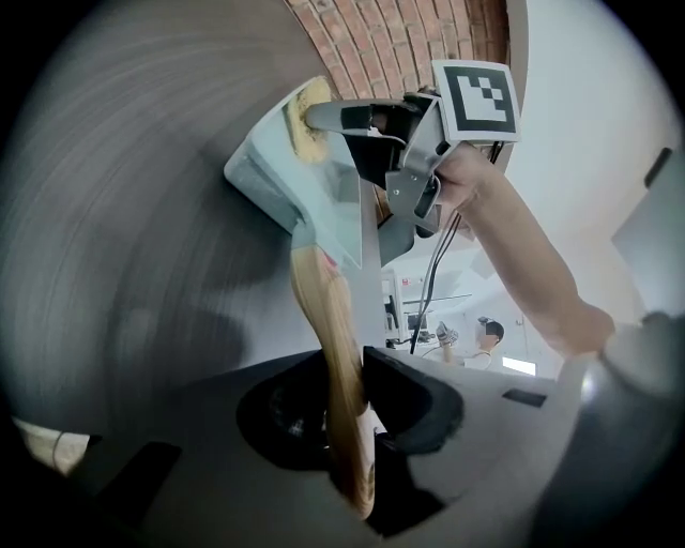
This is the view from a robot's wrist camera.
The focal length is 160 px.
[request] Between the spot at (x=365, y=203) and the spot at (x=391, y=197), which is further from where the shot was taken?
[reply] the spot at (x=365, y=203)
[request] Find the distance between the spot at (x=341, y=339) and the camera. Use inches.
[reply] about 3.4 in
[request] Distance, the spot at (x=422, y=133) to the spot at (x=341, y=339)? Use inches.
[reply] about 5.8 in
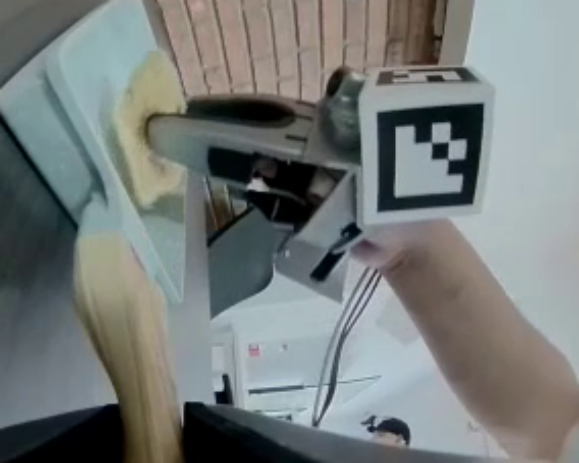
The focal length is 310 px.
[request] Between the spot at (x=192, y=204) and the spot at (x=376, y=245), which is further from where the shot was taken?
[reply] the spot at (x=192, y=204)
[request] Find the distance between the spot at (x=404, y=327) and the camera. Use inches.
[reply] about 62.2 in
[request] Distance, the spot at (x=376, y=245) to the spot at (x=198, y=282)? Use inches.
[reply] about 13.7 in
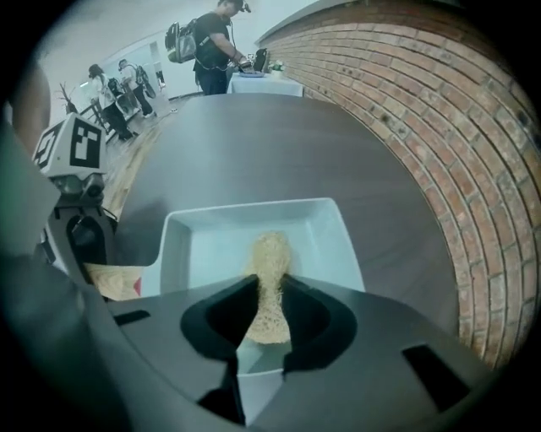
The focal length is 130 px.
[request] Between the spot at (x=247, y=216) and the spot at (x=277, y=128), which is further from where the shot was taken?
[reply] the spot at (x=277, y=128)
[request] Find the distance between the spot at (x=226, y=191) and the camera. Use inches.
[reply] about 7.2 in
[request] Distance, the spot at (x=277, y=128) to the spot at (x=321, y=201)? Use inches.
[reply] about 9.8 in
